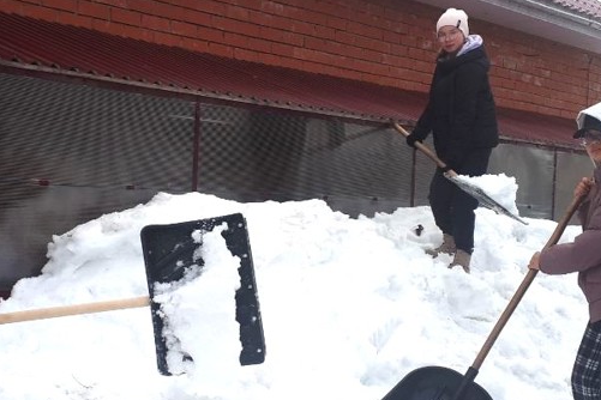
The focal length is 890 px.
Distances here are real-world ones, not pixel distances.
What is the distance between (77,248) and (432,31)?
5856 millimetres

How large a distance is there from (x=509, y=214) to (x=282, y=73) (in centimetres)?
242

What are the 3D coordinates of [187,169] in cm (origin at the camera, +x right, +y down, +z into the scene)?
(-80, -22, 624)

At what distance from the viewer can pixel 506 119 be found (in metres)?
10.2

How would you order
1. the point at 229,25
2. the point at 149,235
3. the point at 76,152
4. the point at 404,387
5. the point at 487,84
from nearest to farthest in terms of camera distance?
the point at 149,235 → the point at 404,387 → the point at 76,152 → the point at 487,84 → the point at 229,25

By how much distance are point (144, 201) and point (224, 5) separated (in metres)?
2.37

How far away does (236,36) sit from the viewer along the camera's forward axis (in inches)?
301

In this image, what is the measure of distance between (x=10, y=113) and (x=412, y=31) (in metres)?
5.46

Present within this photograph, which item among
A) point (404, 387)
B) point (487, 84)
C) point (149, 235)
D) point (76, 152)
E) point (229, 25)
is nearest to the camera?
point (149, 235)

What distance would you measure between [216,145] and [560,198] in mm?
5524

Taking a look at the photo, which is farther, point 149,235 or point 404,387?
point 404,387

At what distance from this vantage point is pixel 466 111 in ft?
21.1

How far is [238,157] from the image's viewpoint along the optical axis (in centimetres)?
669

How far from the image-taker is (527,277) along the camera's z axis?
443 centimetres

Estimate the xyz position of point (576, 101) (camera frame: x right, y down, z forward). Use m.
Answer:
(3.73, -1.34, 12.26)

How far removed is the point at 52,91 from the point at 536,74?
302 inches

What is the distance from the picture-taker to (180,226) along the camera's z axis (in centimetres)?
366

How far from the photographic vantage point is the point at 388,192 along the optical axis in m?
8.12

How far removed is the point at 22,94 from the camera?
5170mm

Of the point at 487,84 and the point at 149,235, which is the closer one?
the point at 149,235

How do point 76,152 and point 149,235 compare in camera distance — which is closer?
point 149,235

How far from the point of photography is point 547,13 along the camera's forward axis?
34.1 feet

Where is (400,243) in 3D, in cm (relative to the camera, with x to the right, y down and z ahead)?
(73, 32, 656)
